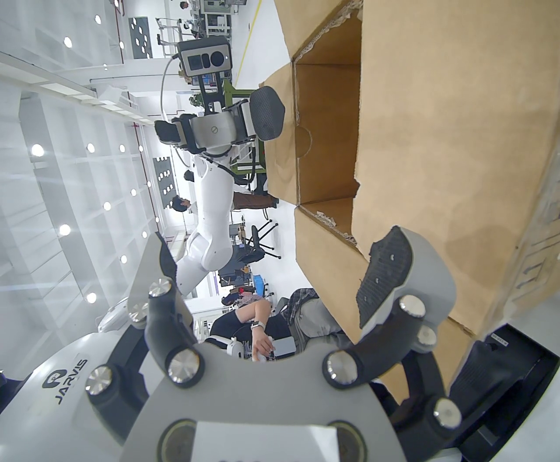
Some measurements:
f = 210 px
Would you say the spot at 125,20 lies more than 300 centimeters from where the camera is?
yes
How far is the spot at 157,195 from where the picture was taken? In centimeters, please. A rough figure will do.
615 centimeters
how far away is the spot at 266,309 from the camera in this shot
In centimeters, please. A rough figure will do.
117 centimeters
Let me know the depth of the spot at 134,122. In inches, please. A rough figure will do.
229 inches
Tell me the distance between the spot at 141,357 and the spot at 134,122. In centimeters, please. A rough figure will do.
751 centimeters
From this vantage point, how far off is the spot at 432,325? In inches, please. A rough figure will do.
3 inches
